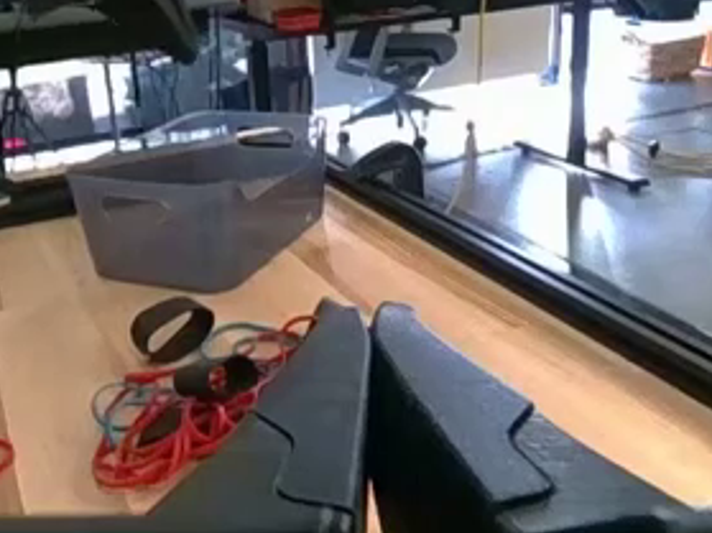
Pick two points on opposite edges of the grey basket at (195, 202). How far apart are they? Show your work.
True span ~ 19.2 cm
Opposite edges: (77, 202), (320, 202)
Span in the image = 320 - 77 = 243 px
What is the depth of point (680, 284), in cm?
244.3
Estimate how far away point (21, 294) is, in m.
0.588
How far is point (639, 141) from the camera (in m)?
3.705
